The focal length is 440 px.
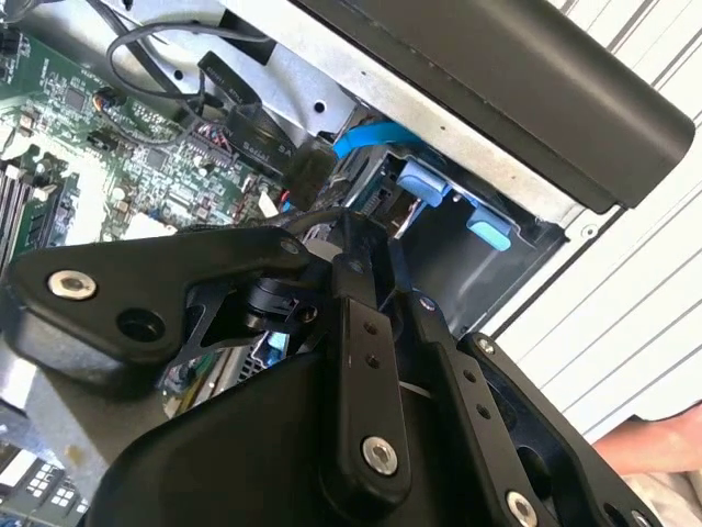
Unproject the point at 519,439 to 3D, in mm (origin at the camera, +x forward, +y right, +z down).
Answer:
(102, 40, 42)

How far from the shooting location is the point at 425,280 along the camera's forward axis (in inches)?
9.59

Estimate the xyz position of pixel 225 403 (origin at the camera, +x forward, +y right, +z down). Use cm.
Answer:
(7.0, -2.0, 2.3)

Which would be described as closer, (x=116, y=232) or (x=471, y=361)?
(x=471, y=361)

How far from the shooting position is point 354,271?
123 millimetres

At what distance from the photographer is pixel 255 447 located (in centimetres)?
6.6

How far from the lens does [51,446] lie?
0.217ft

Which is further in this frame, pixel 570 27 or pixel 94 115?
pixel 94 115

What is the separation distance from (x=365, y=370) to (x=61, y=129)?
0.305 m

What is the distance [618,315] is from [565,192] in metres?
0.272

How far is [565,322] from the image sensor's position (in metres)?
0.360

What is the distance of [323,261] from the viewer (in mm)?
121

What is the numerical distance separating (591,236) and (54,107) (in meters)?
0.321

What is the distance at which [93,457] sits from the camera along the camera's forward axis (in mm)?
60

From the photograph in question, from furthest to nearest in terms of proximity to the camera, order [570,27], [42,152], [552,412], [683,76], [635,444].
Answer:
1. [635,444]
2. [42,152]
3. [683,76]
4. [570,27]
5. [552,412]

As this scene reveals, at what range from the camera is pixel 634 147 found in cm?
12.9

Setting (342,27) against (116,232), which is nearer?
(342,27)

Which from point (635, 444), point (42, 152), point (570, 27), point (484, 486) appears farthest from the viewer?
point (635, 444)

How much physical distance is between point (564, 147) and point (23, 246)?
0.349 metres

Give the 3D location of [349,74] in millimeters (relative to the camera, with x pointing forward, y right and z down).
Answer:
(124, 0, -54)

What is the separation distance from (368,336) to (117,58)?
0.280 meters

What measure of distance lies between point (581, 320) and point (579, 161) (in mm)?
270

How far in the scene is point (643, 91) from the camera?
0.127 metres
